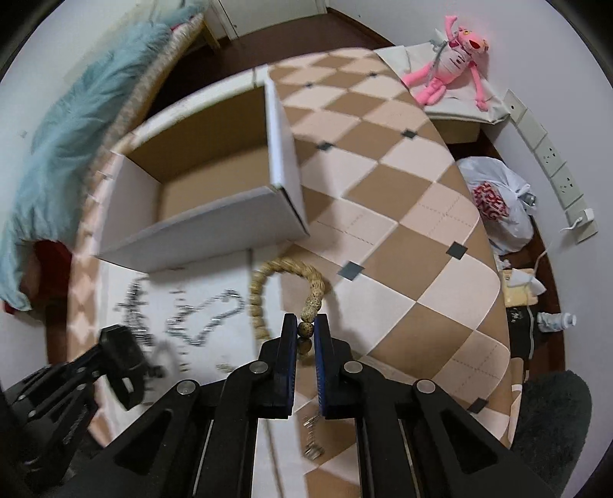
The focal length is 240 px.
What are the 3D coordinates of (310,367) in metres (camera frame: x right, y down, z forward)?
(0.004, 0.075, 0.153)

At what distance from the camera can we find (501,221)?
40.7 cm

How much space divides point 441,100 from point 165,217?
28.65 inches

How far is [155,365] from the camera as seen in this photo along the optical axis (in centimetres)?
17.9

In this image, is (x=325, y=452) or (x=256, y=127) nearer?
(x=325, y=452)

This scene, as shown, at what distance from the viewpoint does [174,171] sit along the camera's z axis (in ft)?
0.743

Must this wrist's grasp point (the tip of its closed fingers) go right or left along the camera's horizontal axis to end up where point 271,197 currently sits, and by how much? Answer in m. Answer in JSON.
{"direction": "left", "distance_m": 0.019}

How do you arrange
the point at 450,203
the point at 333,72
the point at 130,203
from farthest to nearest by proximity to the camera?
1. the point at 333,72
2. the point at 130,203
3. the point at 450,203

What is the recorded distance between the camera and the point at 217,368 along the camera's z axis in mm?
167

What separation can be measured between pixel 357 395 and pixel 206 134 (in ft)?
0.780

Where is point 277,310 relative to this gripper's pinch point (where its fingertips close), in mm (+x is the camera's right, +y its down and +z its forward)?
(-21, 0, 41)

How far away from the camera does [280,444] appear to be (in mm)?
140

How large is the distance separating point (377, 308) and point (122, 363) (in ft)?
0.622

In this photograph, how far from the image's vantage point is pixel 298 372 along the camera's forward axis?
0.506ft

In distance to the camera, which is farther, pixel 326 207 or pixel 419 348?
pixel 326 207

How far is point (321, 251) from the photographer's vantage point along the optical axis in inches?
6.87

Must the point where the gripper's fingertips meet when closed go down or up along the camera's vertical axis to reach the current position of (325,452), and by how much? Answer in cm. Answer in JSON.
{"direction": "down", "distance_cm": 10.6}

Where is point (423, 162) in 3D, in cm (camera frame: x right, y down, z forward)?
(10.4, -8.5, 17.5)

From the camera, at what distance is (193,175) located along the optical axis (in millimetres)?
227

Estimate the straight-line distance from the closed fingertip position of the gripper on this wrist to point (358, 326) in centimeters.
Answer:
4.4

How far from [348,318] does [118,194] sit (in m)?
0.240

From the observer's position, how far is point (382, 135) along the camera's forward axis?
0.191 m

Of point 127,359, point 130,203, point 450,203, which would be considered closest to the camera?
point 127,359

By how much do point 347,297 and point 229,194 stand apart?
0.460 feet

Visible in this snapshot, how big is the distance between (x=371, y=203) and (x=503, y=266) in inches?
22.82

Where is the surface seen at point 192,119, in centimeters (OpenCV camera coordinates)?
(-10.3, -13.0, 17.1)

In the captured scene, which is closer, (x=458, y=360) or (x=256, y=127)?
(x=458, y=360)
